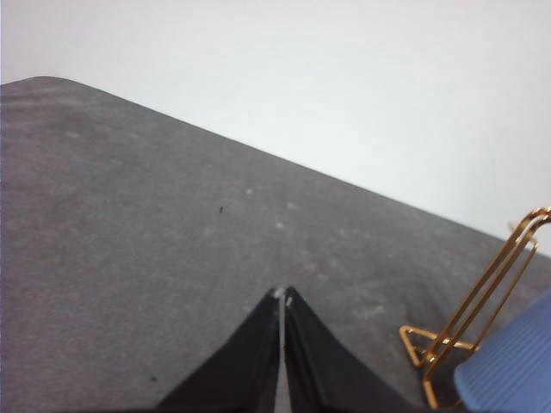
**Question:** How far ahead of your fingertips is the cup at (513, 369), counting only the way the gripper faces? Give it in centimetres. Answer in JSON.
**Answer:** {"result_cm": 10.2}

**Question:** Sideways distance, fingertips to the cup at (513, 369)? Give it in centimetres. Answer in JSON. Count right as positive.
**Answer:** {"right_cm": 15.3}

